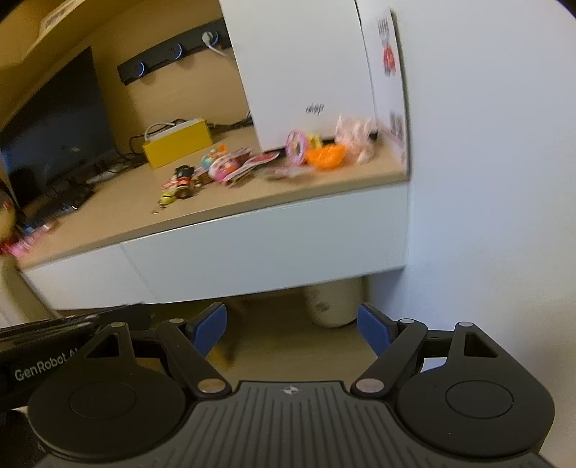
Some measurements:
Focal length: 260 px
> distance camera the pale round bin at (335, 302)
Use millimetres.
The camera sees the pale round bin at (335, 302) at a depth of 1030 mm.
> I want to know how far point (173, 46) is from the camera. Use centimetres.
Looking through the camera, point (173, 46) is about 70.0 cm away.
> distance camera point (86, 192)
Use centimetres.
The distance between the lens and point (86, 192) is 73.8 cm.
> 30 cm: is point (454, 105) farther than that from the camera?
No
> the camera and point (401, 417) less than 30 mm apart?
No
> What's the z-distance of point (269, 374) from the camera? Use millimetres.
Point (269, 374) sits 1004 mm from the camera.
